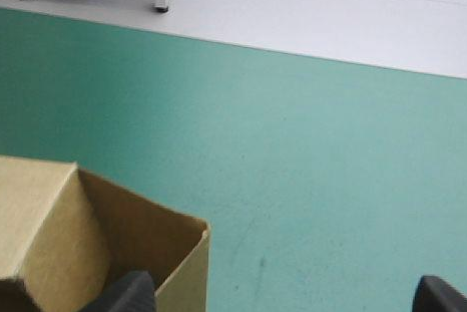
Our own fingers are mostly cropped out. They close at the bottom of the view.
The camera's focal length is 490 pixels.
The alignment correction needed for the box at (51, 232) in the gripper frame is 145 mm left and 70 mm down.
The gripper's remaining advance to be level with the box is 179 mm.
